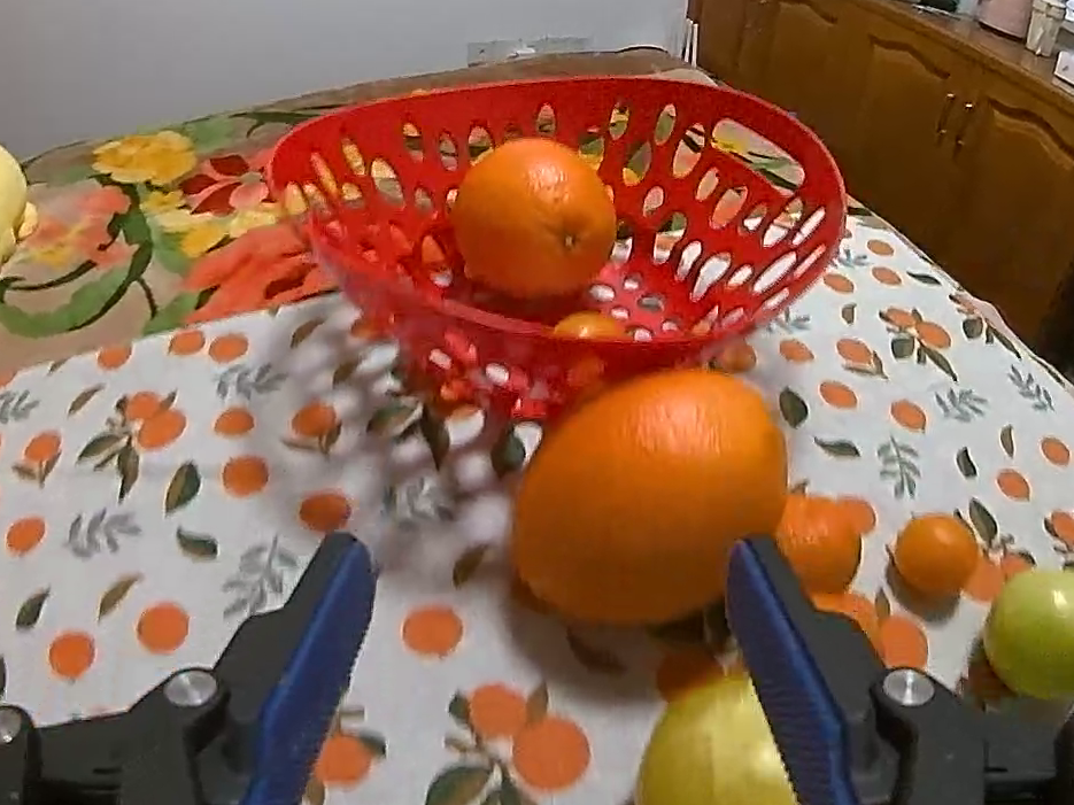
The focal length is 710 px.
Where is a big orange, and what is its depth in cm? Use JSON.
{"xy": [653, 498], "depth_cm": 19.1}
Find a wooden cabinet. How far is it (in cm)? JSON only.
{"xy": [960, 131], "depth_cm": 131.6}
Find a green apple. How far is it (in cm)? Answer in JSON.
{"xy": [1050, 632], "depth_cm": 18.6}
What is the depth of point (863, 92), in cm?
155.9
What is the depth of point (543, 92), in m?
0.38
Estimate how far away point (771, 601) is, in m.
0.10
